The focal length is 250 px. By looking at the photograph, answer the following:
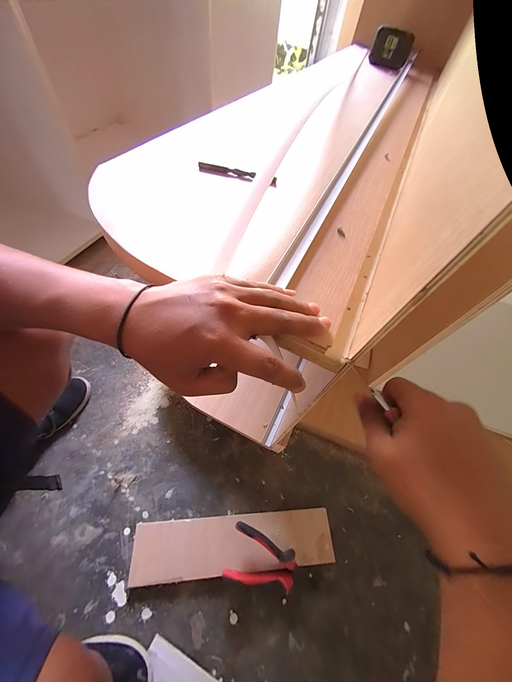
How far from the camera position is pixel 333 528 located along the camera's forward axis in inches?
21.74

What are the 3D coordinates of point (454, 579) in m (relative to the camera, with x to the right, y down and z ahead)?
(0.101, 0.121, 0.127)

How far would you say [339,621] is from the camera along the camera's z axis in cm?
47.5

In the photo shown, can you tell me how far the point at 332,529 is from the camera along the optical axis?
1.810 ft

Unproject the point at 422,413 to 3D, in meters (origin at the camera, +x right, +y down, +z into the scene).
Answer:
(0.113, 0.049, 0.170)

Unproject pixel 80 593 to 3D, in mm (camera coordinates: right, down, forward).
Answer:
(-321, 464, 458)

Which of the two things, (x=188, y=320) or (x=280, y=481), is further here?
(x=280, y=481)

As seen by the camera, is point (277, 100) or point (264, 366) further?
point (277, 100)

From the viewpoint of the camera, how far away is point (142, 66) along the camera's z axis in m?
0.95

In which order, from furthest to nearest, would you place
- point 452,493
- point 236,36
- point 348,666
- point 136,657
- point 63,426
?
point 236,36 → point 63,426 → point 348,666 → point 136,657 → point 452,493

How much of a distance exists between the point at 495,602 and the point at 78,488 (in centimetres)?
68.3

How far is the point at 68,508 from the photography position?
1.712 ft

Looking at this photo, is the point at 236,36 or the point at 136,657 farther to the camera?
the point at 236,36

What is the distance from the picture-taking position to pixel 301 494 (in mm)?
577

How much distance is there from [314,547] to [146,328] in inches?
23.14

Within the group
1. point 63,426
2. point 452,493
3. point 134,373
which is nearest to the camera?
point 452,493

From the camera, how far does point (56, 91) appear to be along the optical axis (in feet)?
2.48

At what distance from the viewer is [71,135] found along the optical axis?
92.2 centimetres

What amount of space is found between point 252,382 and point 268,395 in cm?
4.8

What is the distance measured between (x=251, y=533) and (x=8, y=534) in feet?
1.59

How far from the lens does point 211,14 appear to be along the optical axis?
976 millimetres

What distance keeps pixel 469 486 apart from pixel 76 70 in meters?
1.34

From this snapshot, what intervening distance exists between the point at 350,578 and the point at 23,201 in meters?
1.68
